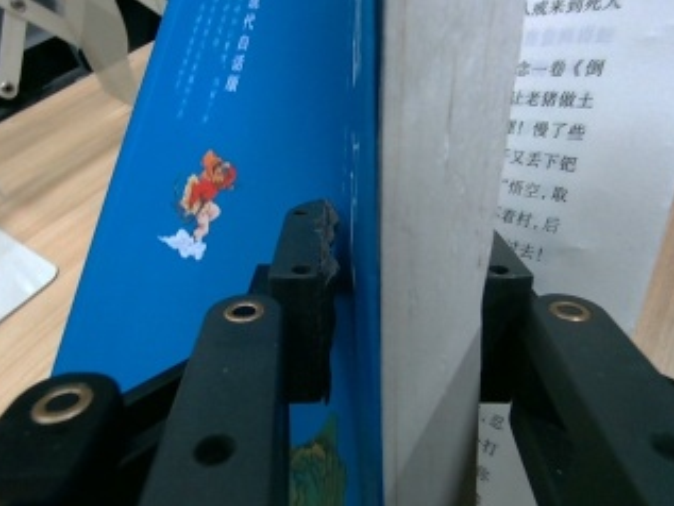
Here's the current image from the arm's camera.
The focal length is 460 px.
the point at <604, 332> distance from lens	7.0cm
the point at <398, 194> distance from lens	6.4cm
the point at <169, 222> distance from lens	15.1cm
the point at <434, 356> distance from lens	7.1cm
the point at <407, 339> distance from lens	6.8cm
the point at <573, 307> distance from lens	7.8cm
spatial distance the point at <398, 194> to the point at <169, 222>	10.7cm
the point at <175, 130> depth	16.4cm
